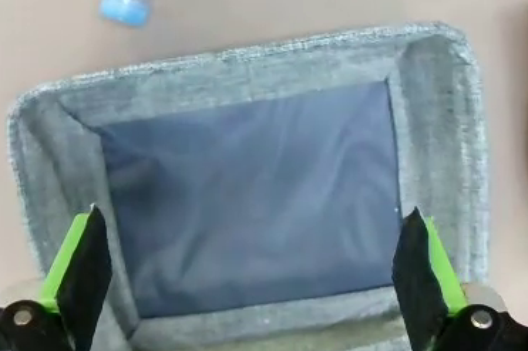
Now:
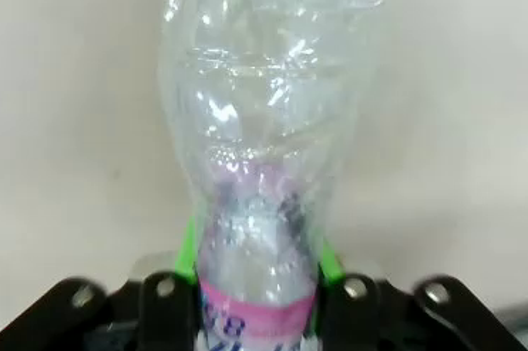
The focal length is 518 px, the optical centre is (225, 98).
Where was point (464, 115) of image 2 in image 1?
out of view
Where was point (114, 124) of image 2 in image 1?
out of view
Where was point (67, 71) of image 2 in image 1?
out of view
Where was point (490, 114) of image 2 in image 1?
out of view
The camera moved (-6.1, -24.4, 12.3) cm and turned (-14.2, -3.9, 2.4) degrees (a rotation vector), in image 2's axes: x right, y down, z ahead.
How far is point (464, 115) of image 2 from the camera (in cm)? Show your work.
Match in image 1: out of view, so can't triangulate
Depth: about 18.9 cm
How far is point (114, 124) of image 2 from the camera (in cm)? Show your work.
Match in image 1: out of view, so can't triangulate
Depth: about 20.8 cm
